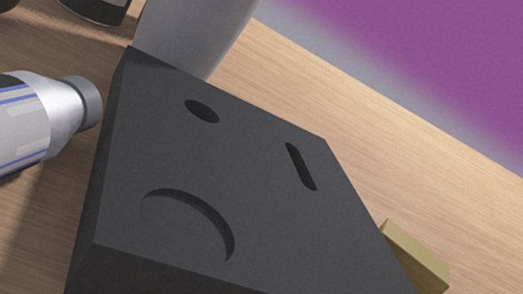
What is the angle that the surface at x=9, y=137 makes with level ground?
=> Roughly 56 degrees.
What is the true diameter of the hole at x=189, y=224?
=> Roughly 4.7 cm.
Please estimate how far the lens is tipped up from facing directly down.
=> Roughly 69 degrees.
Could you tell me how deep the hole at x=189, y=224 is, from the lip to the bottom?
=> Roughly 0.4 cm.
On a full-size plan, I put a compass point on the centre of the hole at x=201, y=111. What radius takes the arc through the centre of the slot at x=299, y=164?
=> Roughly 8.0 cm.
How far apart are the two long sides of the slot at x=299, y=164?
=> Roughly 1.3 cm.
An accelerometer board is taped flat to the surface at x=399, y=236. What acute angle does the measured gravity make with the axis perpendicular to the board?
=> Roughly 0 degrees.
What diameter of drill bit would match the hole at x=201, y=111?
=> Roughly 2.7 cm.
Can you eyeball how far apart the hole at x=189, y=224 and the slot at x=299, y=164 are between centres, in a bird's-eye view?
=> Roughly 14.4 cm.
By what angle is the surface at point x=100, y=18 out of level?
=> Roughly 90 degrees.
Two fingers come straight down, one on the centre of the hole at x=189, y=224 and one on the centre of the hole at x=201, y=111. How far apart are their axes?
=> Roughly 12.6 cm.
